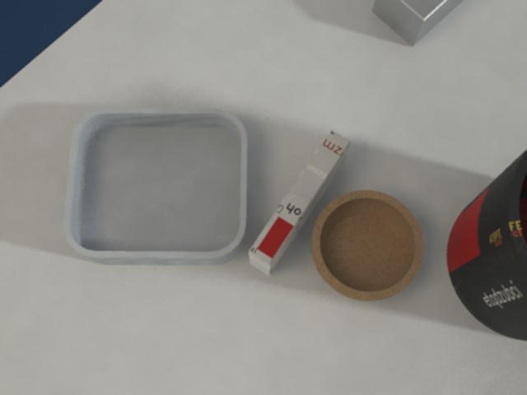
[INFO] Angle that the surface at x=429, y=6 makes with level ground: 1°
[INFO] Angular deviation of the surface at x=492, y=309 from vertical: 1°
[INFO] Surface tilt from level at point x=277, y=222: 0°
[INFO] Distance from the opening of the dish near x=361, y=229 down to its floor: 0.7 inches
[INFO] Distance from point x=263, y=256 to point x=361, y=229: 2.7 inches
